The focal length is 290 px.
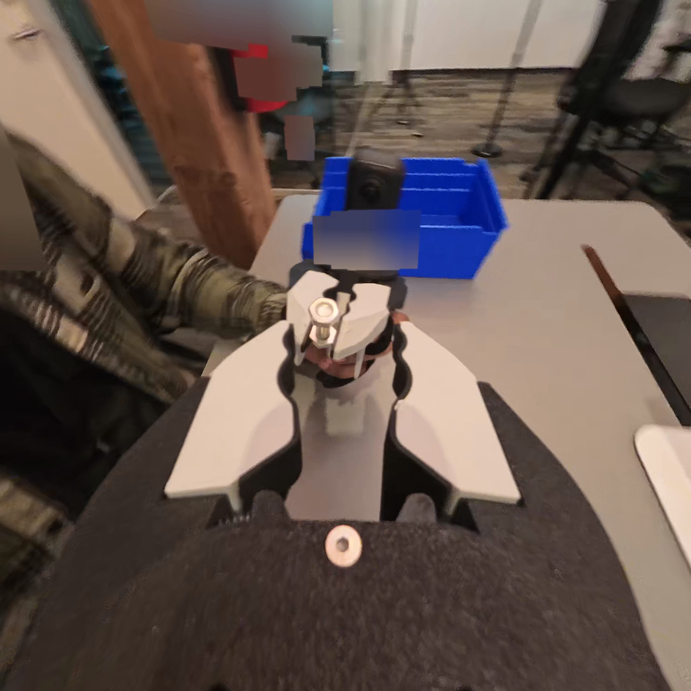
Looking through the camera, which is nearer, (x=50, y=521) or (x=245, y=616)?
(x=245, y=616)

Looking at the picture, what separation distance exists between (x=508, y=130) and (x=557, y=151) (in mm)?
572

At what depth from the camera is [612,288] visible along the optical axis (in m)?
0.455

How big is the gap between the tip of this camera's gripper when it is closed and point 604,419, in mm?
368

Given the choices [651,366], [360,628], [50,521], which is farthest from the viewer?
[651,366]

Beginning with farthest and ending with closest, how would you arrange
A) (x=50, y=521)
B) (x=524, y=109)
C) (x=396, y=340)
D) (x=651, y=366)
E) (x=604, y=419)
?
1. (x=524, y=109)
2. (x=651, y=366)
3. (x=604, y=419)
4. (x=50, y=521)
5. (x=396, y=340)

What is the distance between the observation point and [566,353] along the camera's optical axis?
0.389m

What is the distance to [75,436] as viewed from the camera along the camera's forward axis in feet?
0.917

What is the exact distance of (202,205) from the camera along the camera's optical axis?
73.4 cm

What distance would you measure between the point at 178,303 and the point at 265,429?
1.272ft

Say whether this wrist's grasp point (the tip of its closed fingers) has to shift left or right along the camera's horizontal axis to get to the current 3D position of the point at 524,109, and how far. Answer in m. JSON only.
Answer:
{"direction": "right", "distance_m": 1.866}

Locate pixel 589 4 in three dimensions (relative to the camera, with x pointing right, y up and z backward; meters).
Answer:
(2.720, 3.795, -3.229)

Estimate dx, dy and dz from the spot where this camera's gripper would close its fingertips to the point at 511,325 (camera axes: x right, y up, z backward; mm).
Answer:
(241, 20, -278)

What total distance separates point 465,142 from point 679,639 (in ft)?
10.692

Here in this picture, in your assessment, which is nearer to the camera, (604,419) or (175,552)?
(175,552)

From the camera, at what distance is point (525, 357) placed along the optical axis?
38.7 cm

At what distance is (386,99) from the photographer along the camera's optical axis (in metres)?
3.378

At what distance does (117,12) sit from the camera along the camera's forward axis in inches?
18.84

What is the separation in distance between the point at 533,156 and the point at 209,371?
3.095 m

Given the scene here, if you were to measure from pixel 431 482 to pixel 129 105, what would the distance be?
4347mm

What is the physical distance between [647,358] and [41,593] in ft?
2.356

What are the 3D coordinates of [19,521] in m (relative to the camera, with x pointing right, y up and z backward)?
(-0.263, -0.142, -0.234)

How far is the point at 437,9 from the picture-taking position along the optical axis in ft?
11.072

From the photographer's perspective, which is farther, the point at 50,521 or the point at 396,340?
the point at 50,521

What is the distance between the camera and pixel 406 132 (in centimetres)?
280.3

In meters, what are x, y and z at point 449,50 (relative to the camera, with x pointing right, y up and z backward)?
(1.299, 3.695, -3.628)

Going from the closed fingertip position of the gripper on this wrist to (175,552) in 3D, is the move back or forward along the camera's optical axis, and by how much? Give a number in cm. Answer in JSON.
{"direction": "back", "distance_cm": 9.6}
